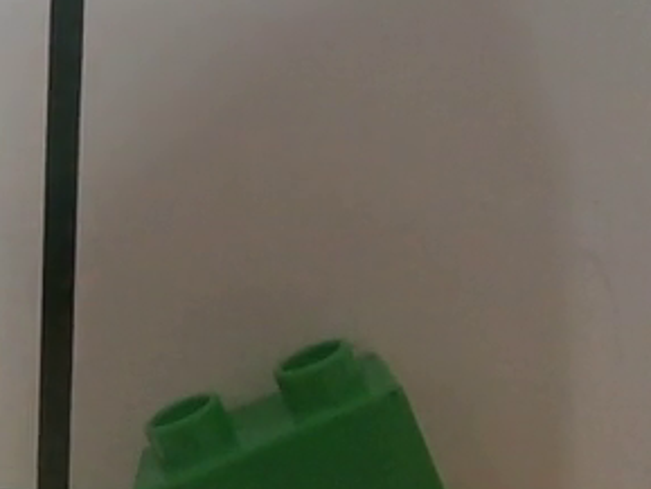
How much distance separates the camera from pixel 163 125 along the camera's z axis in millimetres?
104

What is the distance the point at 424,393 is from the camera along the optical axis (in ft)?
0.366

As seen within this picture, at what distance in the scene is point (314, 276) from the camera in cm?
10.8

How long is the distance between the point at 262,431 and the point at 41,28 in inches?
2.07

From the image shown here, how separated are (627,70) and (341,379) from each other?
0.051m

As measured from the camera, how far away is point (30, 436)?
0.106 m

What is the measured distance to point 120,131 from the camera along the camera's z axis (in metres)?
0.103

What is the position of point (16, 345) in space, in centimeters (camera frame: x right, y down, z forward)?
(-3.7, 1.2, 10.5)

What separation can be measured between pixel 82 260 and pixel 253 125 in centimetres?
2.6

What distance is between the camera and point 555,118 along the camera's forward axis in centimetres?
10.9

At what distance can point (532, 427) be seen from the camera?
0.373 feet

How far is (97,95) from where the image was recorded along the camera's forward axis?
0.102m

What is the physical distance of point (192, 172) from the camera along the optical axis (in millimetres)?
105

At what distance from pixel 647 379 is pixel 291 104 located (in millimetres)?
56

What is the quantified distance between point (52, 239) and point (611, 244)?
0.068 meters

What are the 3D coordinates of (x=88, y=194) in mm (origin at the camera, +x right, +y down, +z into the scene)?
(-28, -6, 103)

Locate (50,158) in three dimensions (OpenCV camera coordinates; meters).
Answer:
(-0.032, -0.010, 0.102)

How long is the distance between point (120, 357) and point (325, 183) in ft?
0.106
